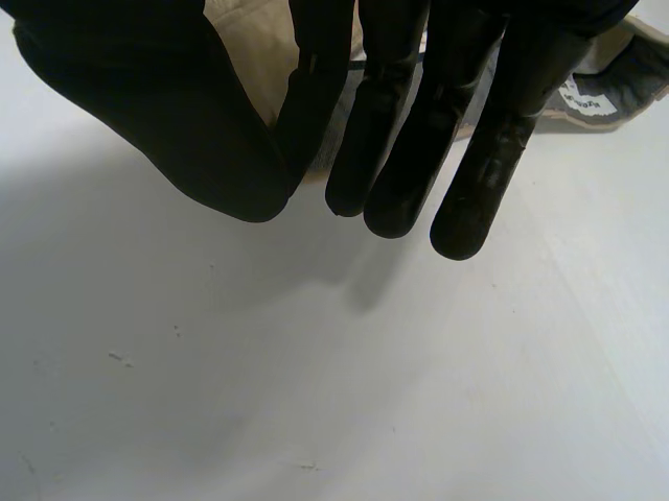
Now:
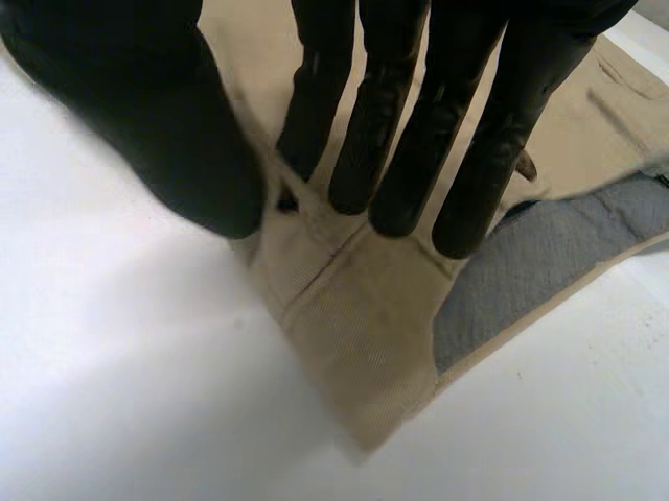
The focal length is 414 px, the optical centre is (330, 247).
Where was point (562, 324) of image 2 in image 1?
hidden
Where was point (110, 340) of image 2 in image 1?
out of view
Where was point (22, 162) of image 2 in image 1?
out of view
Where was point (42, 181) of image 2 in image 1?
out of view
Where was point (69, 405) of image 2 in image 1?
out of view
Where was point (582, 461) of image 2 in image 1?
[400, 273]
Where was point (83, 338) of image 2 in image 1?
out of view
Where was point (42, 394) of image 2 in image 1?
out of view
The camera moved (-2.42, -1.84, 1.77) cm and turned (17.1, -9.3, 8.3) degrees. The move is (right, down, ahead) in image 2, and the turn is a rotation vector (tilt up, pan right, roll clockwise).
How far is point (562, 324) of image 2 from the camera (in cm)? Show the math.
In image 1: hidden, so can't triangulate
Estimated depth ~ 16.9 cm
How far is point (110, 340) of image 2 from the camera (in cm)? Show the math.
In image 1: out of view, so can't triangulate
Estimated depth ~ 13.6 cm
